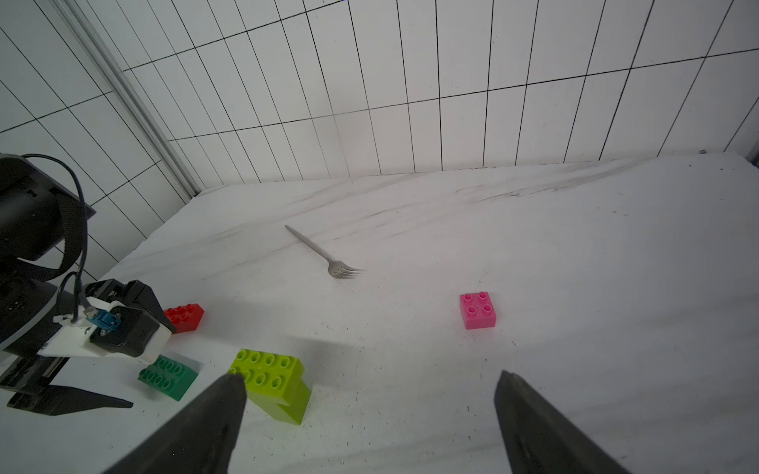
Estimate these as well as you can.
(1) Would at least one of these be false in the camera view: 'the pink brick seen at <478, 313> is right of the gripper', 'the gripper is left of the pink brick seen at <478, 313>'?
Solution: No
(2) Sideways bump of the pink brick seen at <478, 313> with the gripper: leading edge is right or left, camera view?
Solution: Right
